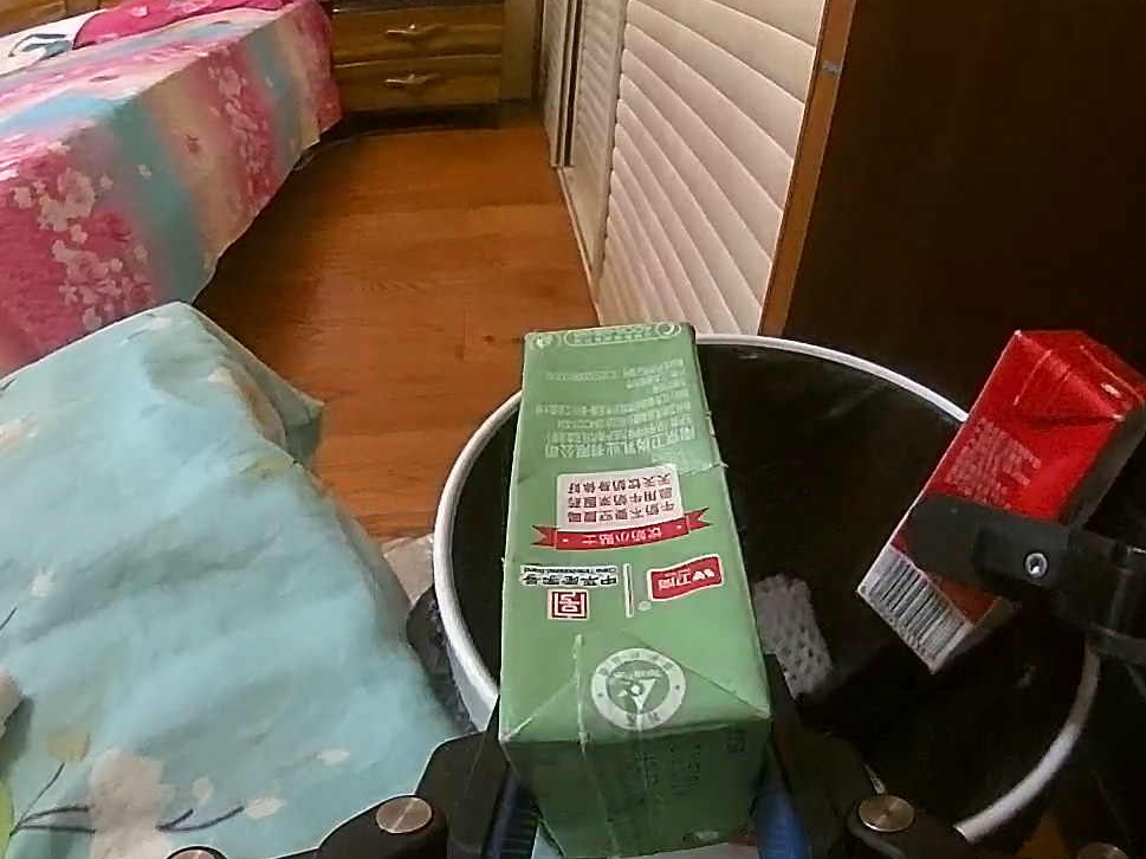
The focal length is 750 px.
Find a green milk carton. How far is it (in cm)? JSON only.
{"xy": [636, 709], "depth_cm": 8.3}
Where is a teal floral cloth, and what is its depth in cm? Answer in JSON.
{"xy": [117, 528], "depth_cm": 22.0}
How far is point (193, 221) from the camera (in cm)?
84.9
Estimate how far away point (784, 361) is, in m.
0.26
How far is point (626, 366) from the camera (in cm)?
12.8
